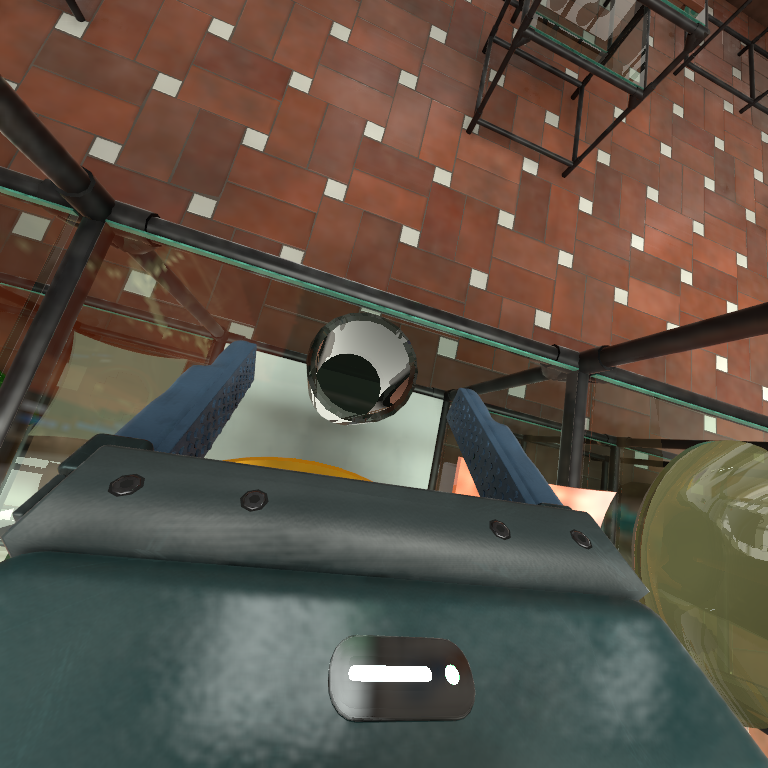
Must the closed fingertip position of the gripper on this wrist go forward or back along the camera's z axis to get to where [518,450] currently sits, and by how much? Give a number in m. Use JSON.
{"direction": "back", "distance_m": 0.034}

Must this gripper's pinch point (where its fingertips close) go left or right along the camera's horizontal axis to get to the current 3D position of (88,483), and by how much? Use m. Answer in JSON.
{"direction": "left", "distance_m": 0.037}

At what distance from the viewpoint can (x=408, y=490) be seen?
6.7 cm

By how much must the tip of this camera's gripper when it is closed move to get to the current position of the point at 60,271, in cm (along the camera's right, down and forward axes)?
(-18.5, -6.8, 3.0)

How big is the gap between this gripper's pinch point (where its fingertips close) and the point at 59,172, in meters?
0.20

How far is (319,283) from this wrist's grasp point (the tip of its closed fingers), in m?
0.11

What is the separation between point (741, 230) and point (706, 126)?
521 mm

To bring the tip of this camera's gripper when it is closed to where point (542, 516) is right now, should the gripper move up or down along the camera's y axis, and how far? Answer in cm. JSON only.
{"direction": "down", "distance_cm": 3.2}

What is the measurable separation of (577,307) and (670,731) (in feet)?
4.05

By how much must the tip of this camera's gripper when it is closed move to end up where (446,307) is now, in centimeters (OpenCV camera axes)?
(20.6, -23.7, 77.5)

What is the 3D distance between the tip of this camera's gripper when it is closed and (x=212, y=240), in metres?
0.15

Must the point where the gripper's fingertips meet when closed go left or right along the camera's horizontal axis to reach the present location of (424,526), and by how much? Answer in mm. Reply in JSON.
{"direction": "right", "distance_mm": 20}

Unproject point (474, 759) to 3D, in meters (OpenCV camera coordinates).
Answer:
(0.010, 0.042, 0.034)

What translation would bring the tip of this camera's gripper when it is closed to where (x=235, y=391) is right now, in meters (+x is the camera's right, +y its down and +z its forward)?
(-0.047, 0.003, -0.033)

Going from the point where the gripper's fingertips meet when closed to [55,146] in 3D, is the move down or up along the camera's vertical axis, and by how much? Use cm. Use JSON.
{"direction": "up", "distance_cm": 12.0}

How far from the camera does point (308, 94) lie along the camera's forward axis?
3.040 feet

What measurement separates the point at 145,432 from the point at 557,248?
1.30m

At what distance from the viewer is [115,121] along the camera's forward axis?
2.563ft

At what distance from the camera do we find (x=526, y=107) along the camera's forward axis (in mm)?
1135

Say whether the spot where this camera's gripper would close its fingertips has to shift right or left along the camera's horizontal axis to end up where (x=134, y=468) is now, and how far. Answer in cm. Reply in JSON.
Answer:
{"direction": "left", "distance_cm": 3.3}
